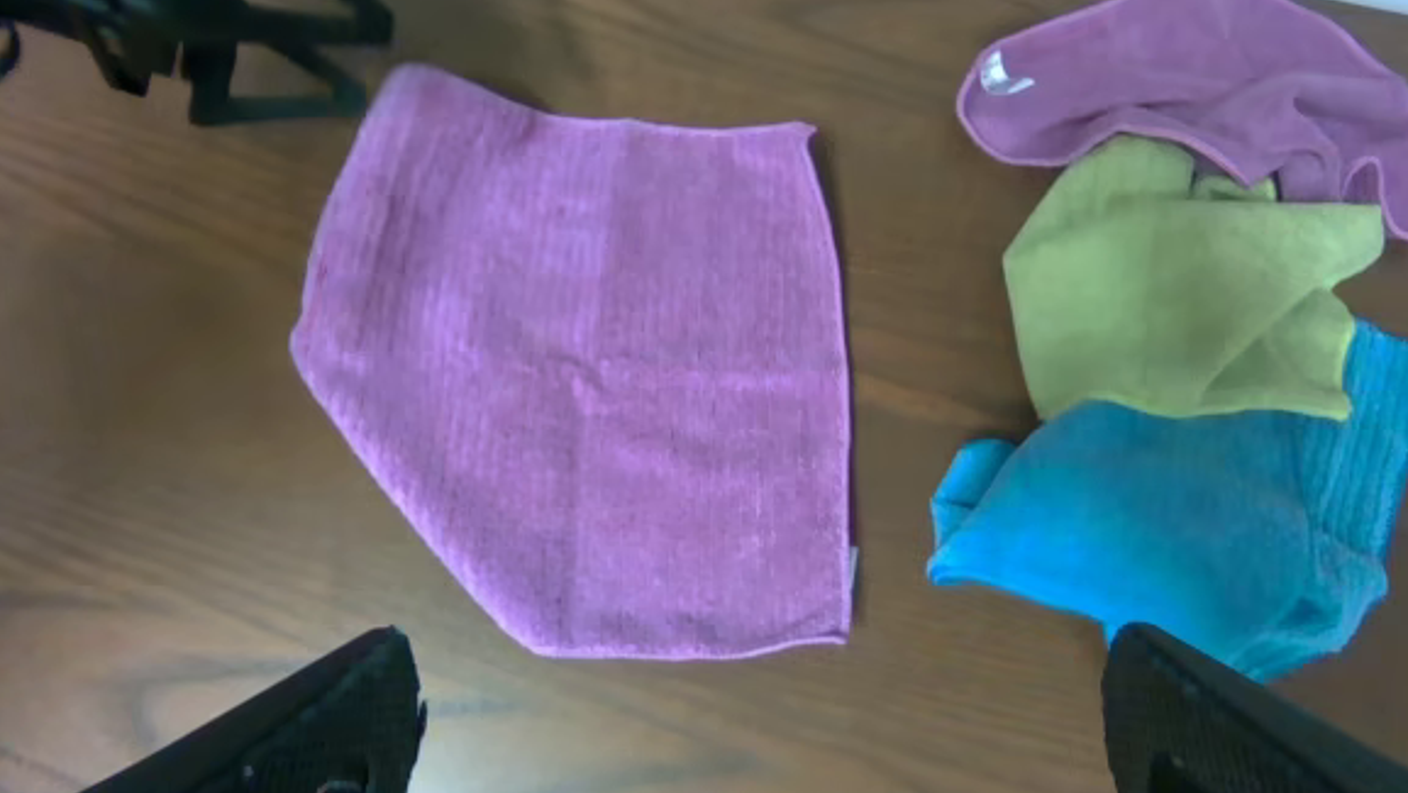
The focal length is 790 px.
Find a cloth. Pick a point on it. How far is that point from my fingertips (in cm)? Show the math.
Where the fingertips would meet: at (747, 687), depth ≈ 9.5 cm
Cloth: at (569, 337), depth ≈ 42.5 cm
Forward = object depth - fingertip depth = 42.5 - 9.5 = 33.0 cm
Right of the fingertips ≈ -9.6 cm
Down from the fingertips ≈ -6.6 cm
Total distance = √(forward² + right² + down²) = √(33.0² + (-9.6)² + (-6.6)²) = 35.0 cm
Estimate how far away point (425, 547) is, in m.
0.392
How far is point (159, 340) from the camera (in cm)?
41.9
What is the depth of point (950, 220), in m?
0.456
